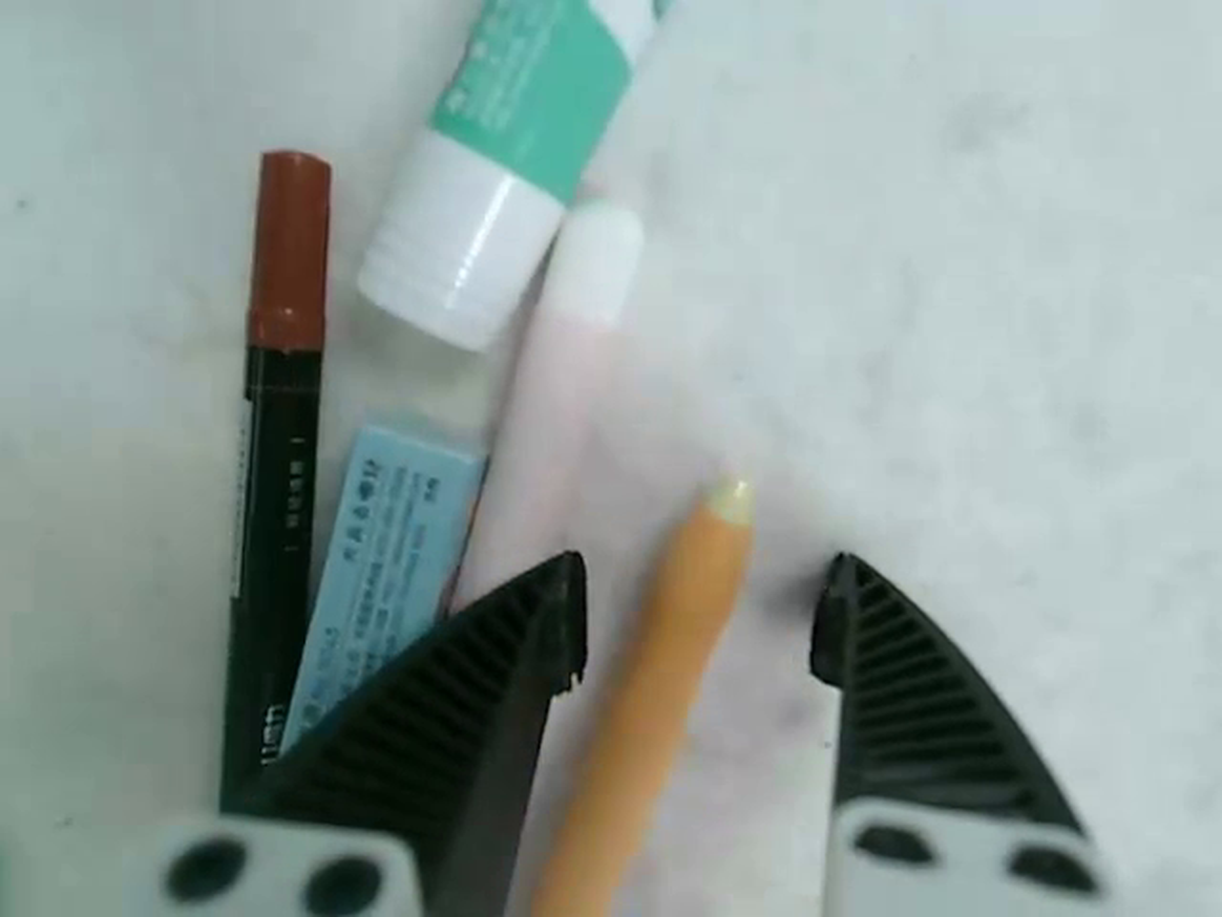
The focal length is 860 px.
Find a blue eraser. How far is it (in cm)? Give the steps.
Location: (380, 554)
Opposite edges: (320, 583), (436, 613)
Span in the image = √((436 − 320)² + (613 − 583)²) = 120 px
Real span ≈ 1.9 cm
Depth = focal length × real span ÷ span in the image = 860 × 1.9 ÷ 120 = 13.6 cm
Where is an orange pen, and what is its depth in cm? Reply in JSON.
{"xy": [659, 667], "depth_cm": 13.9}
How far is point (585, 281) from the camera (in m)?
0.130
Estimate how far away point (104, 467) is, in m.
0.145
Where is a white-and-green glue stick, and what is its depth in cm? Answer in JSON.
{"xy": [497, 170], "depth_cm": 11.8}
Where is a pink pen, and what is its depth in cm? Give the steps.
Location: (547, 402)
Opposite edges: (507, 399), (589, 421)
Span in the image = √((589 − 507)² + (421 − 399)²) = 85 px
Real span ≈ 1.3 cm
Depth = focal length × real span ÷ span in the image = 860 × 1.3 ÷ 85 = 13.2 cm
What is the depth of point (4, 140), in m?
0.136
